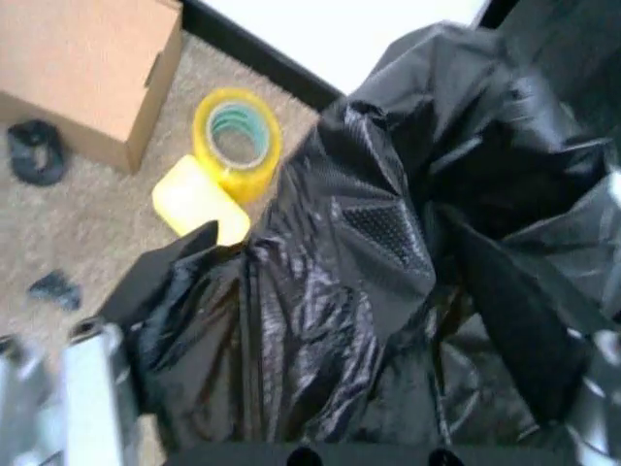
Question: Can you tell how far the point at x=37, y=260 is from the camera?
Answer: That's 35.3 cm.

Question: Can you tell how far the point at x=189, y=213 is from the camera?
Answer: That's 40.1 cm.

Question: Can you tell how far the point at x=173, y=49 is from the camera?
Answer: That's 46.0 cm.

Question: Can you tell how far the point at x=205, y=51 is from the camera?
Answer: That's 51.3 cm.

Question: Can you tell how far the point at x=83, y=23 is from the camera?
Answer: That's 39.9 cm.

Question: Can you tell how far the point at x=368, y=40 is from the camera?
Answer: That's 45.1 cm.

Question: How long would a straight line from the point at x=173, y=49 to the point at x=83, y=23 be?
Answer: Straight line: 10.8 cm.

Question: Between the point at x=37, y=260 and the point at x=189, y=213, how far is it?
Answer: 16.8 cm or so.

